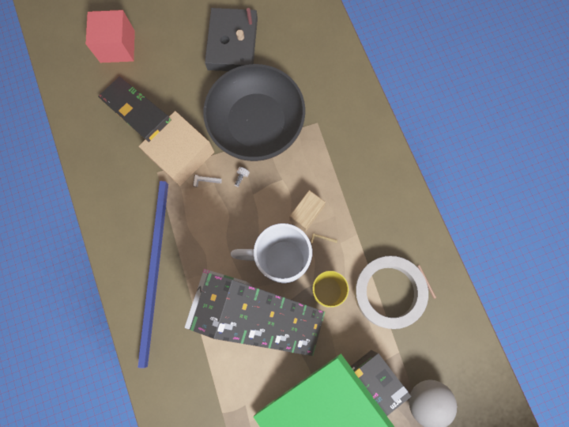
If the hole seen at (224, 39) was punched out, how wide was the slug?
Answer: About 0.016 metres
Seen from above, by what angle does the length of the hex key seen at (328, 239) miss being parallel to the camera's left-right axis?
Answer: About 16°
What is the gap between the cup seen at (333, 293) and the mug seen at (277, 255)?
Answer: About 0.018 metres
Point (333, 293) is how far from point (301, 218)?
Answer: About 0.125 metres
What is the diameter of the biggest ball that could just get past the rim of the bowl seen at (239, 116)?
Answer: About 0.153 metres
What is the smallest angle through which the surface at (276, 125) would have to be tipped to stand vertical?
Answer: About 90°
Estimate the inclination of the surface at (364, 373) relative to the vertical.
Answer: About 90°
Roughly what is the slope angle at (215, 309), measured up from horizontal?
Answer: About 31°
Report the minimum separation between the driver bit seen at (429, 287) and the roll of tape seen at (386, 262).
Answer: About 0.004 metres
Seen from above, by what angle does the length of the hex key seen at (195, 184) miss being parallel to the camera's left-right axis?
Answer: About 7°
